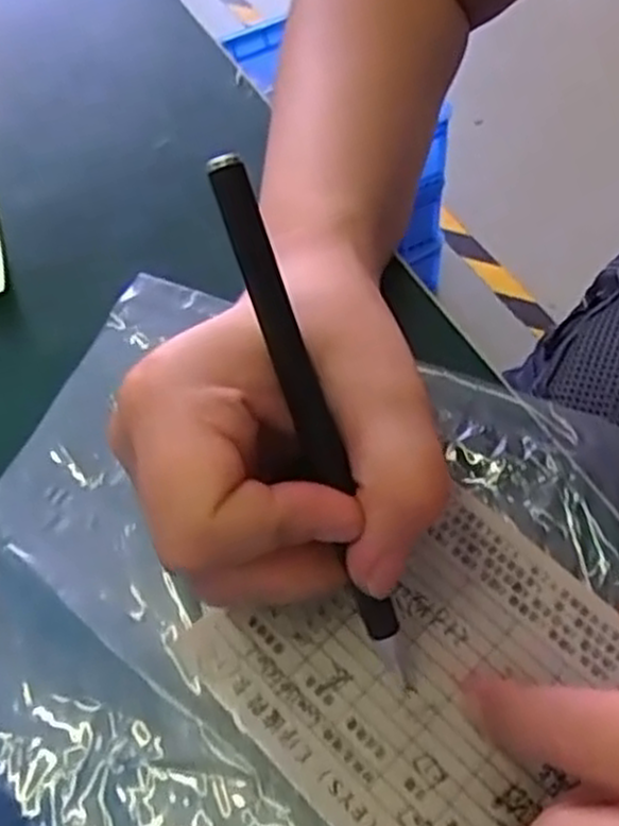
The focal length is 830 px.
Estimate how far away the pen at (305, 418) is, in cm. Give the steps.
Edge pixels: (220, 155), (406, 688)
Real size parallel to the image plane ≈ 13.8 cm
Apparent size = √((406 − 220)² + (688 − 155)²) = 565 px
Depth = focal length × real size ÷ apparent size = 830 × 13.8 ÷ 565 = 20.3 cm
